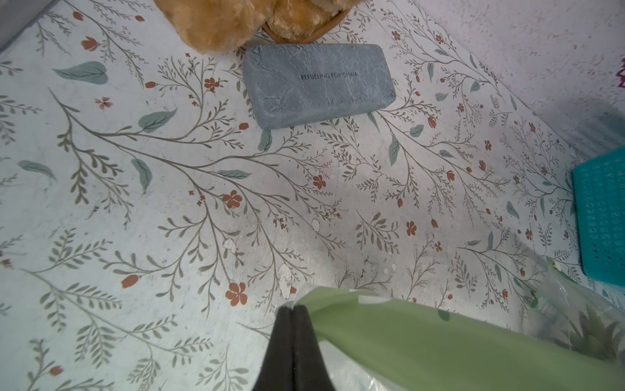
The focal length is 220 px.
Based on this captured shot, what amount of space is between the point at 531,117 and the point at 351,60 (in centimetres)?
39.2

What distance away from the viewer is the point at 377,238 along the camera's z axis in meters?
0.244

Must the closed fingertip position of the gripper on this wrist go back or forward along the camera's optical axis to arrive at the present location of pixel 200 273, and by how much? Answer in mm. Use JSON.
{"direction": "forward", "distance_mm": 86}

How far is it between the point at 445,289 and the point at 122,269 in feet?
1.085

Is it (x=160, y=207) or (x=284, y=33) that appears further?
(x=284, y=33)

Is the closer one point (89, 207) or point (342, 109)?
point (89, 207)

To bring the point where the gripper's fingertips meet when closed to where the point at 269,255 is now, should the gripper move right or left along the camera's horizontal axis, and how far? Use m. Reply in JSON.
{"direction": "left", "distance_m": 0.026}

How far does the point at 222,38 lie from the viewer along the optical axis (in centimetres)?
16.1

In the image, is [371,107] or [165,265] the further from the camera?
[371,107]

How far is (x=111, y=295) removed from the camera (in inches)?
6.31

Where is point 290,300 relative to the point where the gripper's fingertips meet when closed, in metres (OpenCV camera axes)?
(-0.007, 0.041, 0.105)

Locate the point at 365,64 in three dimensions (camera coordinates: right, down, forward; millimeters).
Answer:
(74, -133, 239)

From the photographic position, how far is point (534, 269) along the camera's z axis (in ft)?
1.039

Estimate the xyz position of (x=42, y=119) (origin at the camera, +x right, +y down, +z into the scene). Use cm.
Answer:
(-19.7, -5.5, 16.9)

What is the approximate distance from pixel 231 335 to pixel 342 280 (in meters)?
0.111

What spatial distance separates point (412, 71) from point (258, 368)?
383 millimetres

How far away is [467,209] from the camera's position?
0.297 meters

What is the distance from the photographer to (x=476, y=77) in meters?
0.361

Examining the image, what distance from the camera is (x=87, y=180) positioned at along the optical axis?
170 millimetres

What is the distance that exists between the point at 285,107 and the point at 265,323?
180mm

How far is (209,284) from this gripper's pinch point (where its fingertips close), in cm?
11.5

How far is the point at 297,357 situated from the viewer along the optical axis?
67 mm

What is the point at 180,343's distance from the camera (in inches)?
6.61

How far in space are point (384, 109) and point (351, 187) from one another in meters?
0.115

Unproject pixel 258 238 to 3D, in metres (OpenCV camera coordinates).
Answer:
(-0.036, 0.038, 0.201)

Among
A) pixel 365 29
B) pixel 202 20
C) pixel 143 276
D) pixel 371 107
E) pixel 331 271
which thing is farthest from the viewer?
pixel 365 29

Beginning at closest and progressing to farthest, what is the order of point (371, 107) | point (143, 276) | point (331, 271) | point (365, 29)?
1. point (143, 276)
2. point (331, 271)
3. point (371, 107)
4. point (365, 29)
